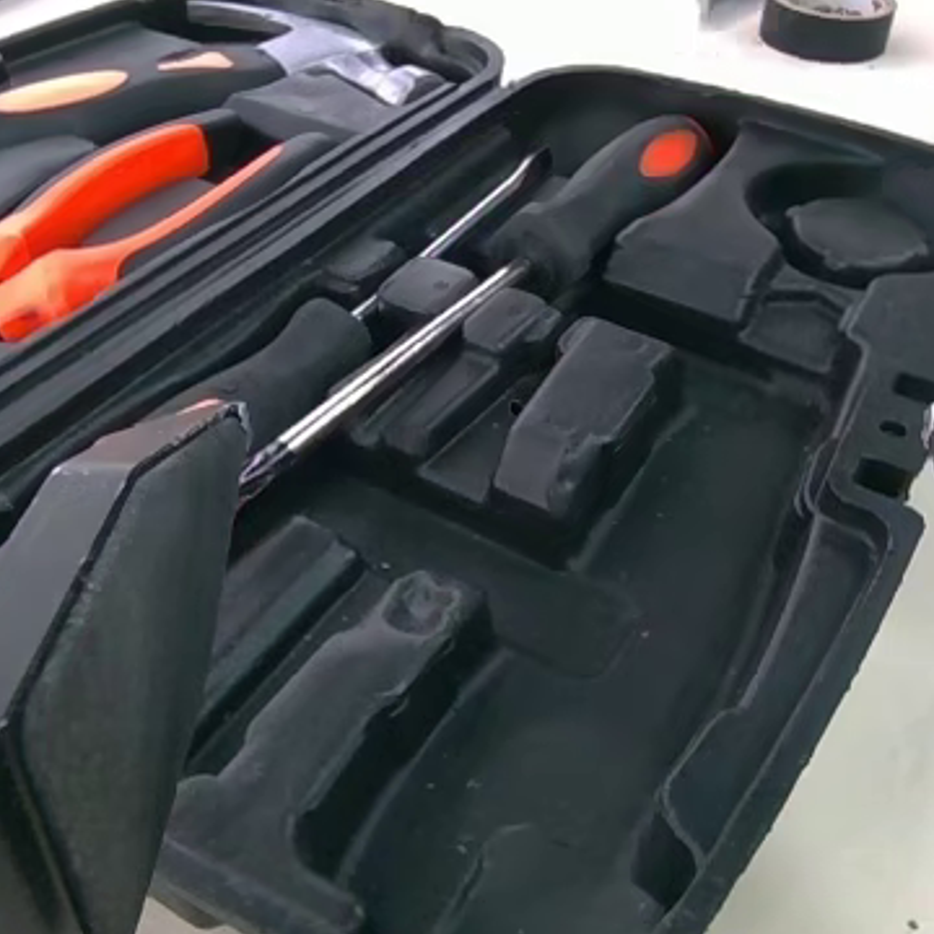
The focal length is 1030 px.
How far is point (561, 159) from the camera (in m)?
0.29
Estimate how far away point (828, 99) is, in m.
0.37
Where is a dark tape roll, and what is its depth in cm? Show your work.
Position in the image: (815, 19)
Edges: (766, 7), (889, 32)
Size in pixels = √((889 − 766)² + (32 − 7)²) = 126 px
Physical size ≈ 4.8 cm
Distance = focal length × physical size ÷ size in pixels = 1030 × 4.8 ÷ 126 = 39.2 cm
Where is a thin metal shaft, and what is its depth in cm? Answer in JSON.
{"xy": [419, 343], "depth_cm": 21.2}
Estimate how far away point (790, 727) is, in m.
0.13
